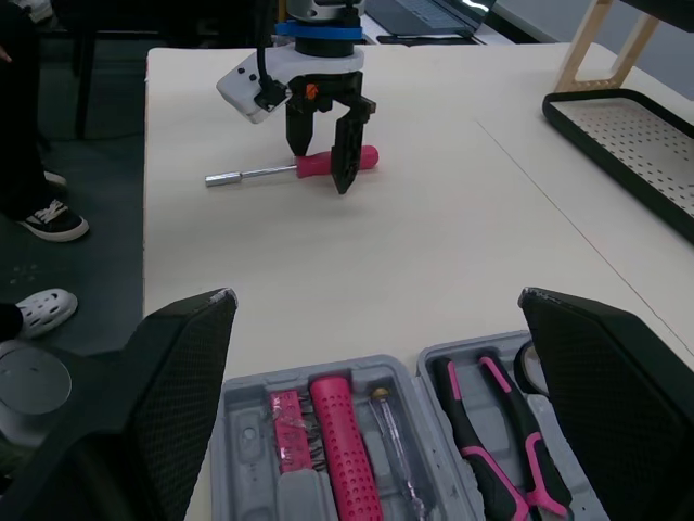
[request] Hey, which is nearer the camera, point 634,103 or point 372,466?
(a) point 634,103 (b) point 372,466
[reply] (b)
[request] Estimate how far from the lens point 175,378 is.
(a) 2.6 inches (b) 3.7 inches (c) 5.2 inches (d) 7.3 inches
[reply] (a)
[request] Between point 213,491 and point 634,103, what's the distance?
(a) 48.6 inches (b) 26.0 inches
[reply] (b)
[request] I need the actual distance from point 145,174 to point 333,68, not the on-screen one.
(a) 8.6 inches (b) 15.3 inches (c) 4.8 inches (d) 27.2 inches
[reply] (a)
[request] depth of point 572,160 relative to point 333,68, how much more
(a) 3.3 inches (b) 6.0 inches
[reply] (b)
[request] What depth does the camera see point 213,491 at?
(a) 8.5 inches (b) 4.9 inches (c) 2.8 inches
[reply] (a)
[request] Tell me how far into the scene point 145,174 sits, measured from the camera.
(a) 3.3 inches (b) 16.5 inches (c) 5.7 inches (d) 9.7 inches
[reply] (b)
